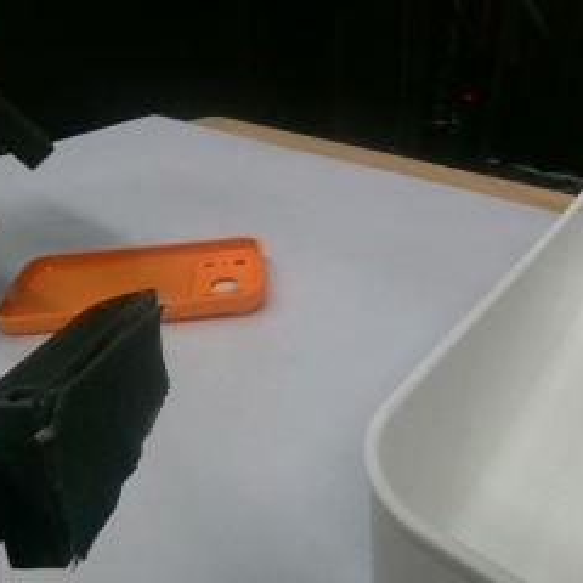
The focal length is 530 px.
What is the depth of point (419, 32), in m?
1.442
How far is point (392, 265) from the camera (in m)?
0.348
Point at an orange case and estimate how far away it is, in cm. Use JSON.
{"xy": [205, 273], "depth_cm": 34.0}
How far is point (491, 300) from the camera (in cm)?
14.6
